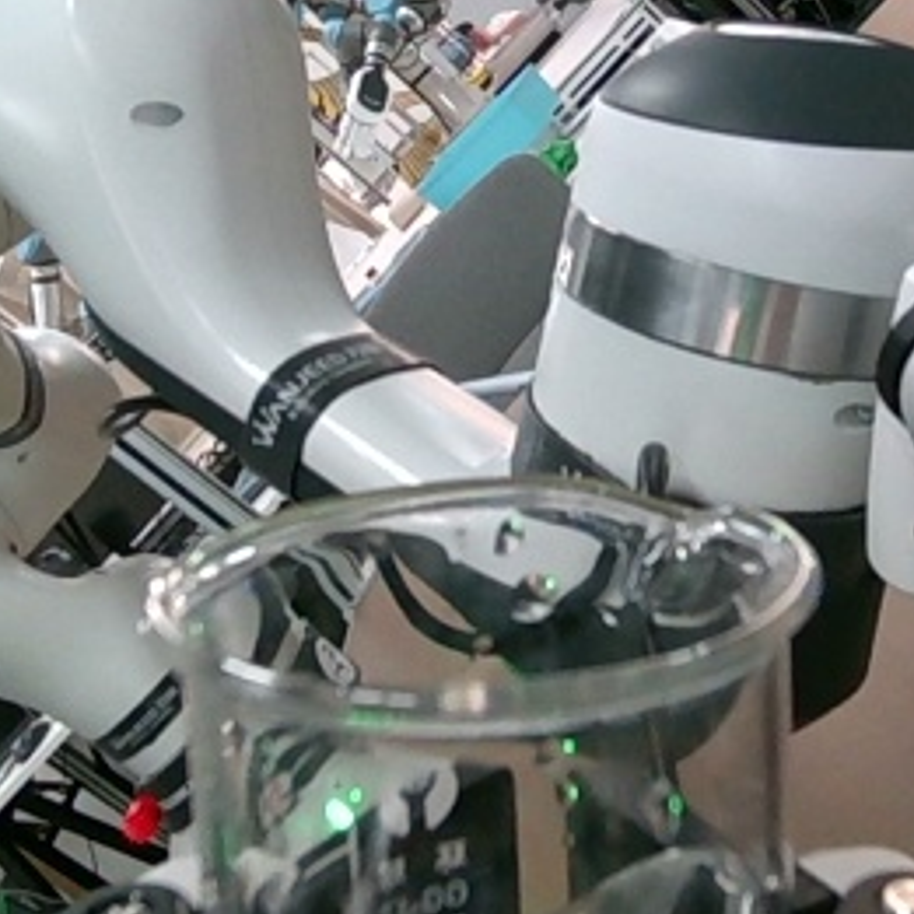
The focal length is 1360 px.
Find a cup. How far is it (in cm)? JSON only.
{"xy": [488, 709], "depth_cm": 9.4}
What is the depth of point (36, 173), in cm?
39.9
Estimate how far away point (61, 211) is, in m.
0.400
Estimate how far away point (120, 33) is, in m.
0.392
